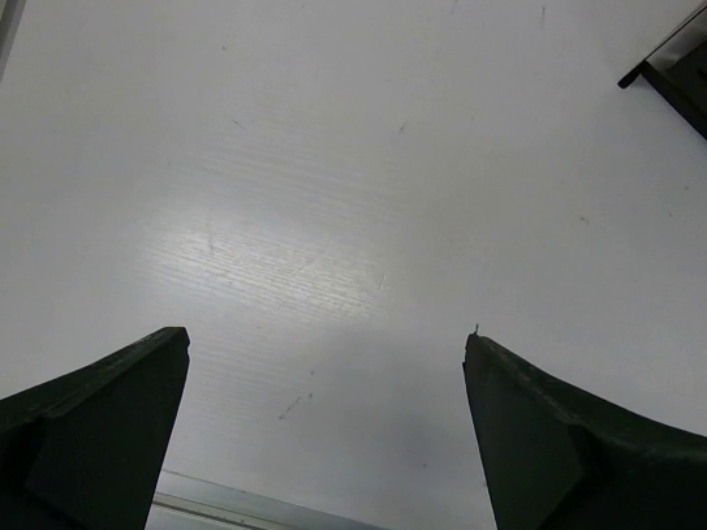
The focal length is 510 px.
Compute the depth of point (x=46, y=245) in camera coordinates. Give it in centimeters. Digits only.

35.1

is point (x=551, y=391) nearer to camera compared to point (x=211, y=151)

yes

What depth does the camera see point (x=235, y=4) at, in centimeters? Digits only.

37.5

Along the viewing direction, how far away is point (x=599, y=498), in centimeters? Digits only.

7.0

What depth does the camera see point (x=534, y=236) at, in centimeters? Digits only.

35.9

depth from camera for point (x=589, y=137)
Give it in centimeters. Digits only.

36.8

